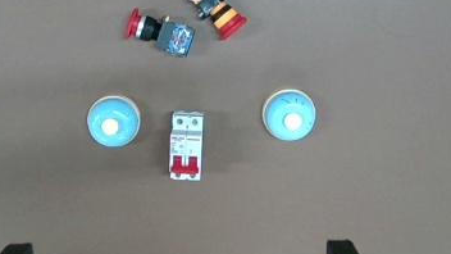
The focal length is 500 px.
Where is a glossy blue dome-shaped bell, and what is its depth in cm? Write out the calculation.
Position in the image: (114, 118)
Opposite edges: (87, 121), (140, 121)
Size in the image = 140 − 87 = 53 px
Physical size ≈ 6.2 cm
Depth = focal length × physical size / size in the image = 500 × 6.2 / 53 = 58.5 cm
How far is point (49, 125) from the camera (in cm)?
62.1
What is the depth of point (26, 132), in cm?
62.2
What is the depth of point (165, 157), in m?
0.625
